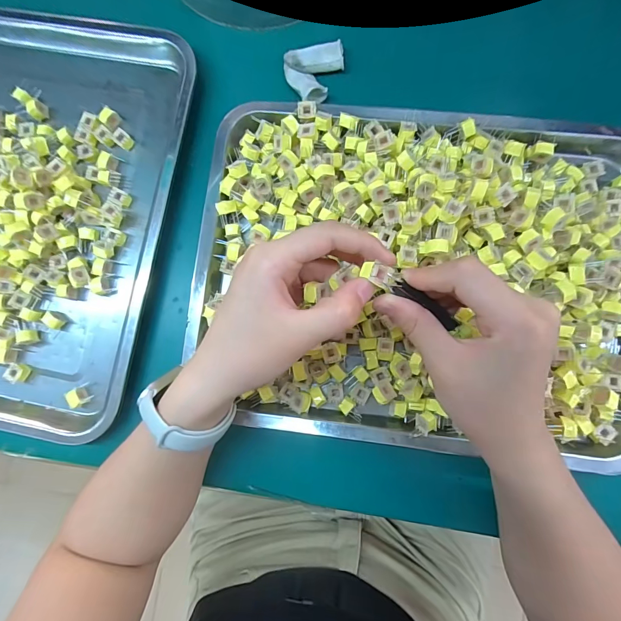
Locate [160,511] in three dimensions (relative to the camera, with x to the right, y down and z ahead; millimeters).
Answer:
(-115, 155, 280)

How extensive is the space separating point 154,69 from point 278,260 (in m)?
0.301

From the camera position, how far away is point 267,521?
0.458 m

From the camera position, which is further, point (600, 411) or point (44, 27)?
point (44, 27)

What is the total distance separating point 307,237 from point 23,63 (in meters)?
0.399

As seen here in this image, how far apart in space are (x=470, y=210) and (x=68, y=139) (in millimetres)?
373

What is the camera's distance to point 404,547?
44.0 cm

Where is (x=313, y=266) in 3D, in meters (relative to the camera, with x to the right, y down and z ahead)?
(0.002, -0.030, 0.243)

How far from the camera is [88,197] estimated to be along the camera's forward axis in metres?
0.346

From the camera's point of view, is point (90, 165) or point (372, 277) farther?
point (90, 165)

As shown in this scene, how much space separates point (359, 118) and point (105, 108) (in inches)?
9.54

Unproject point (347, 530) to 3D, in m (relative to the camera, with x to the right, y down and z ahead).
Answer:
(0.043, 0.256, 0.422)

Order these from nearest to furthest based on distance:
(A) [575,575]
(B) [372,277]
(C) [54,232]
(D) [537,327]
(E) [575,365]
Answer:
(D) [537,327] < (B) [372,277] < (A) [575,575] < (E) [575,365] < (C) [54,232]

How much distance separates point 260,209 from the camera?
0.328m

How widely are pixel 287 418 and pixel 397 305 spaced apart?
15.8 cm

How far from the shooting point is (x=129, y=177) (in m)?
0.355

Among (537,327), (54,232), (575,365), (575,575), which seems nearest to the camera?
(537,327)

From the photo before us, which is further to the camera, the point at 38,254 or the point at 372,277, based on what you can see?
the point at 38,254

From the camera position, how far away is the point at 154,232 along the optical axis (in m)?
0.331

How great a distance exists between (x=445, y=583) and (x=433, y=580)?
1.7 centimetres

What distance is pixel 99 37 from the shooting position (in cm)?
35.6

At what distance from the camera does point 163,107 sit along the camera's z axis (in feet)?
1.181

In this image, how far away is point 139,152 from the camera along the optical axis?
35.7 cm
